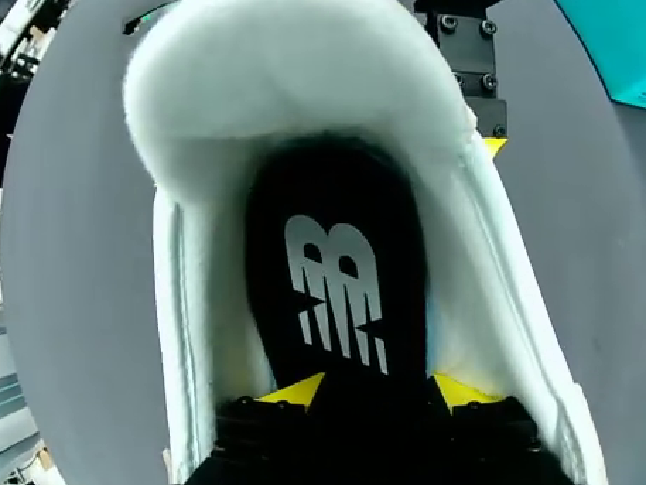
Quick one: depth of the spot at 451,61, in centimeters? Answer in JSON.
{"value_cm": 7.4}
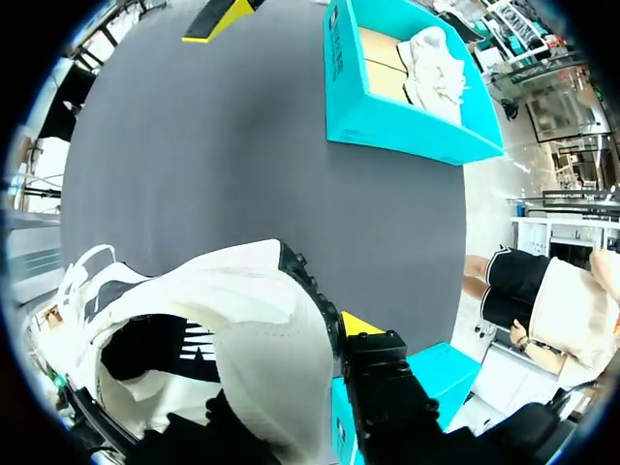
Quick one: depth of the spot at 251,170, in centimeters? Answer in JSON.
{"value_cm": 27.1}
